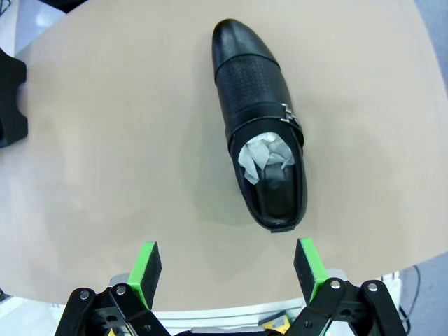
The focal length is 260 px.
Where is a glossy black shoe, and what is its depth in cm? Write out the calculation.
Location: (250, 84)
Edges: (225, 132), (294, 116)
Apparent size = sqrt((294 - 225)^2 + (132 - 116)^2) = 71 px
Physical size: about 7.5 cm
Depth = focal length * physical size / apparent size = 260 * 7.5 / 71 = 27.5 cm
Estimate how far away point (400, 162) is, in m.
0.31
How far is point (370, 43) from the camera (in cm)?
28.9
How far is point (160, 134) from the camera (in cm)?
36.1
